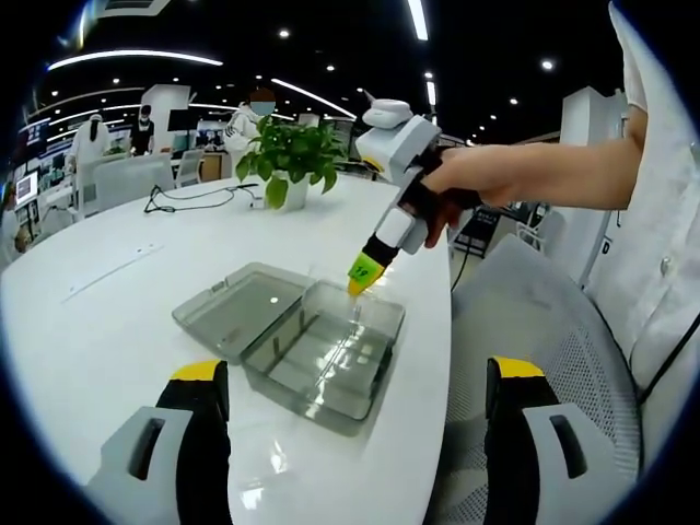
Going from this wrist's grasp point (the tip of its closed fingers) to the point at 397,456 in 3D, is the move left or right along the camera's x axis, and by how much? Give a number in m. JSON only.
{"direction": "right", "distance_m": 0.033}

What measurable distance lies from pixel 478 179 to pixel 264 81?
558.5 cm

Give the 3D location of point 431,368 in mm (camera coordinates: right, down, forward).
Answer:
(91, 127, 244)

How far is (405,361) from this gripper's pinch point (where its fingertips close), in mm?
158

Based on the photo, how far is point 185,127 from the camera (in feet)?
7.646

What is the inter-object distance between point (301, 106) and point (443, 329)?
6.173 m

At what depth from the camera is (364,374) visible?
0.739ft

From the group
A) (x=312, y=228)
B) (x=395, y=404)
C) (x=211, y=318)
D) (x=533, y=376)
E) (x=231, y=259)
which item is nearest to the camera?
(x=533, y=376)

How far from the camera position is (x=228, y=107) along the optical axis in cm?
384.9

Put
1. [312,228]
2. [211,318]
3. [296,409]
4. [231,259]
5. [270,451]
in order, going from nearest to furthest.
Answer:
[270,451], [296,409], [211,318], [231,259], [312,228]

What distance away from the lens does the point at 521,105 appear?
277.7cm

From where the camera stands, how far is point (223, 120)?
3.967 meters

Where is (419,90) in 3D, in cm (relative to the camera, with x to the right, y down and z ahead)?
(132.4, -352.3, 365.3)

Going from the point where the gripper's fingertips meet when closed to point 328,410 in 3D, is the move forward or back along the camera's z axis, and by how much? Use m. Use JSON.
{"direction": "forward", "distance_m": 0.028}

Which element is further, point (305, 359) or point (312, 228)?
point (312, 228)

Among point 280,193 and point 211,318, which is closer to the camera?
point 211,318

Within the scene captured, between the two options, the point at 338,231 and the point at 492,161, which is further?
the point at 338,231

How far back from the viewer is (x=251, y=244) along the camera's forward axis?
44.9cm

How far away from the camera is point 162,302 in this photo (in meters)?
0.241

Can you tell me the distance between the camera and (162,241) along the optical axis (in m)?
0.385

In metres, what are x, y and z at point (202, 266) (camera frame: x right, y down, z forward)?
(-0.269, 0.009, 0.344)

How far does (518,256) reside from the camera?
0.947ft

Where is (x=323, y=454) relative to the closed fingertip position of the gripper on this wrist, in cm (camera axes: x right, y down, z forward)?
(-3.0, 9.9, 2.3)

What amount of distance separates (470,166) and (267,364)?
264 mm

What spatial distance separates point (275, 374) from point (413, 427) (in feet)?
0.478

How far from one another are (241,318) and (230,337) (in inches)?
1.32

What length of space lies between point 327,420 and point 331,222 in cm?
55.7
